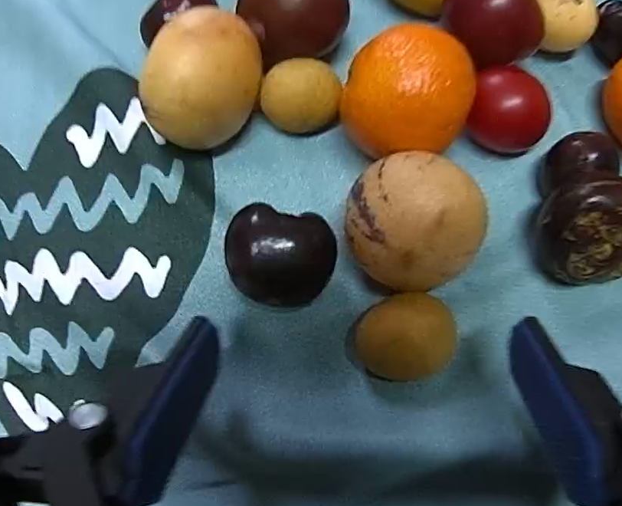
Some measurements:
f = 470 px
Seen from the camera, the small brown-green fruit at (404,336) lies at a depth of 125 millimetres.
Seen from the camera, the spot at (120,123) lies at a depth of 155 millimetres.
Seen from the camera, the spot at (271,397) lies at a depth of 138 millimetres.
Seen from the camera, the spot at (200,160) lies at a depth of 155 millimetres.
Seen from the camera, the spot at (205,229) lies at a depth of 150 millimetres.
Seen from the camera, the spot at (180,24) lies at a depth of 127 millimetres.
